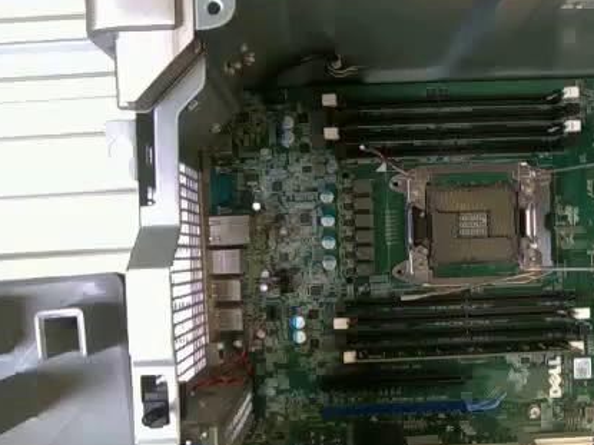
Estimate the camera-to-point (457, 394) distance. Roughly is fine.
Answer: 35 centimeters.
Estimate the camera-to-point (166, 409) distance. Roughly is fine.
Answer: 21 centimeters.
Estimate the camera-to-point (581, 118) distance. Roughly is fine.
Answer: 35 centimeters.
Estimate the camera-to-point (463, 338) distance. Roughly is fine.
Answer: 34 centimeters.
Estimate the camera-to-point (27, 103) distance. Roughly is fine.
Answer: 39 centimeters.
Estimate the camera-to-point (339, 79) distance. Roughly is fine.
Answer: 35 centimeters.
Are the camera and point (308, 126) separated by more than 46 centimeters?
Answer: No.
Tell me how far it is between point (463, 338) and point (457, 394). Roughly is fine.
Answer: 4 centimeters.
